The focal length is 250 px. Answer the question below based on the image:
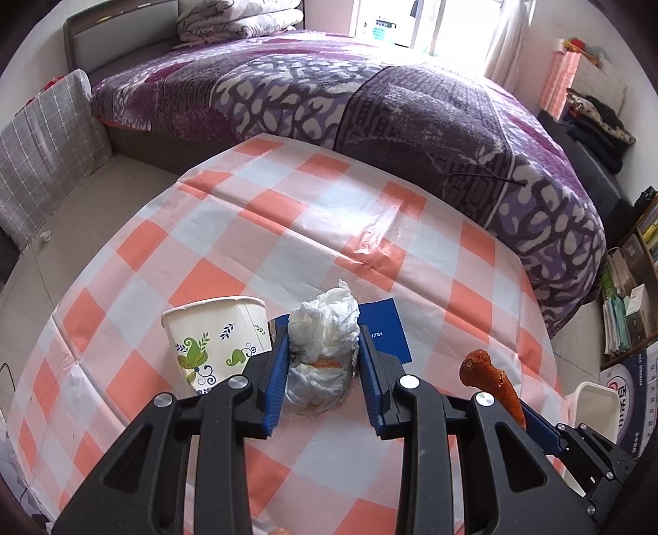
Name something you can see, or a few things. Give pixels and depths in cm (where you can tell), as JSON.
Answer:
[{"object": "grey cushion", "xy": [45, 152]}, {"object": "paper cup", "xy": [214, 342], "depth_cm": 15.6}, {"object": "purple patterned blanket", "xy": [391, 99], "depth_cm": 30.9}, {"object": "peel", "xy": [492, 383], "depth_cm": 11.9}, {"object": "crumpled white tissue wad", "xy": [321, 346], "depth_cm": 10.1}, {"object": "blue carton", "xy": [385, 333], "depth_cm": 18.6}]

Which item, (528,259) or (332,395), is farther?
(528,259)

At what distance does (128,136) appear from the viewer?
2.108ft

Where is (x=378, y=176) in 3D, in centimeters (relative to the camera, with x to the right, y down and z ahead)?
(7.4, -13.2, 32.4)

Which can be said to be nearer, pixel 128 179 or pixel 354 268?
pixel 354 268

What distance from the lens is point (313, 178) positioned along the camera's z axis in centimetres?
30.2

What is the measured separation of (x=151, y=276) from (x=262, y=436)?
0.22m

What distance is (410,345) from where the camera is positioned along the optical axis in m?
0.20

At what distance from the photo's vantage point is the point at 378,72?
0.36 metres

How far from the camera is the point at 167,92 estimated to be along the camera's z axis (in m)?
0.41

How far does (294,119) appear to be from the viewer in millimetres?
360

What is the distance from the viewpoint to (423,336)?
8.04 inches

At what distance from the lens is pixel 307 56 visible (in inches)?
17.19

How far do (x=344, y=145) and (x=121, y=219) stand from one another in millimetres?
709

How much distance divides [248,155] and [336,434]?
353mm

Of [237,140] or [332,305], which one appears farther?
[237,140]

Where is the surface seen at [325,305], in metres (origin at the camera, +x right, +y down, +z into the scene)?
(0.001, 0.015, 0.114)

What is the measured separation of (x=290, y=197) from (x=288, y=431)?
0.23 meters
